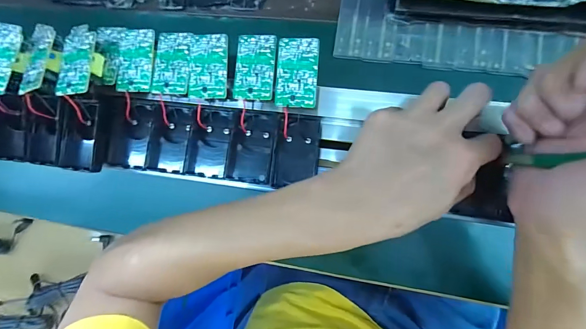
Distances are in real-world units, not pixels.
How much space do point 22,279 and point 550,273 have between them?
593mm

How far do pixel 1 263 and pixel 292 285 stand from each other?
0.417 m

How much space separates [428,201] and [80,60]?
1.090 ft

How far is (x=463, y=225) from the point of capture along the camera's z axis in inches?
14.09

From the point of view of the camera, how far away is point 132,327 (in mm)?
247

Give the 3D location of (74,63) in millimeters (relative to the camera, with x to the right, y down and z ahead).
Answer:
(-210, -97, 300)

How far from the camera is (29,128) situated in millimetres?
327

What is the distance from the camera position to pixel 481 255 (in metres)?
0.345

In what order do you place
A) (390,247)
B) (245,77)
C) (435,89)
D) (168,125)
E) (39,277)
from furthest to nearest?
(39,277), (390,247), (168,125), (245,77), (435,89)

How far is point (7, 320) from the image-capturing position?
1.402ft

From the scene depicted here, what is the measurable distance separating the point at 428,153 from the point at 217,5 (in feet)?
1.077

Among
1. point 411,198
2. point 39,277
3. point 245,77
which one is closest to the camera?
point 411,198

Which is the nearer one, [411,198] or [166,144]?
[411,198]

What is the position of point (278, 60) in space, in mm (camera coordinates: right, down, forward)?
(-14, -98, 295)

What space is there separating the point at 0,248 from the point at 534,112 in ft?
2.041

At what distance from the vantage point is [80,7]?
425mm

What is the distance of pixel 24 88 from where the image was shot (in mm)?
307

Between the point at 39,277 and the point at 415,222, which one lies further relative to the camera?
the point at 39,277

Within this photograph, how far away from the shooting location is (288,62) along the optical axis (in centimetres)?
29.3

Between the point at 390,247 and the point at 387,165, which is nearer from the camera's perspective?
the point at 387,165

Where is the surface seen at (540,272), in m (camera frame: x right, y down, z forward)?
(0.170, 0.074, 0.225)

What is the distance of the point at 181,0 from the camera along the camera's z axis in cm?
40.6

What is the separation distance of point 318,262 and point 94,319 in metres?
0.222
